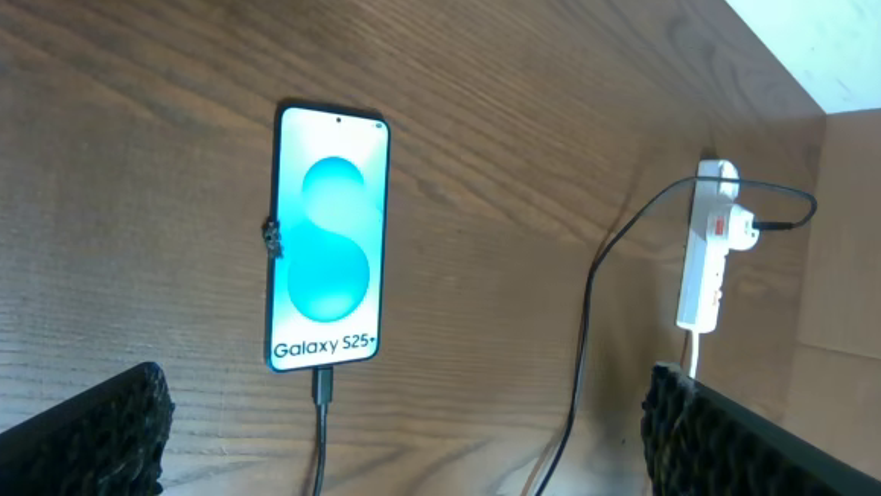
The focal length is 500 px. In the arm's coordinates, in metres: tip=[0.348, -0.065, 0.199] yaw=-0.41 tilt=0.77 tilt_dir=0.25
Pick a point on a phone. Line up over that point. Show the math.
Phone: pixel (329, 178)
Spot straight below the gripper: (174, 278)
Gap right in the picture: about 0.084 m
Gap up in the picture: about 0.056 m
Picture right, in the arm's axes = (cos(yaw), sin(yaw)) = (cos(-0.41), sin(-0.41)) = (0.917, -0.399)
Picture up, in the arm's axes = (-sin(yaw), cos(yaw)) = (0.399, 0.917)
Move = gap right * picture right + gap up * picture up = 0.084 * (0.917, -0.399) + 0.056 * (0.399, 0.917) = (0.099, 0.018) m
Goal = tip + move = (0.348, -0.065) + (0.099, 0.018) = (0.447, -0.047) m
Length of the move = sqrt(0.099^2 + 0.018^2) = 0.101 m
Lined up to begin with (within 0.02 m)? 0.101 >= 0.02, so no
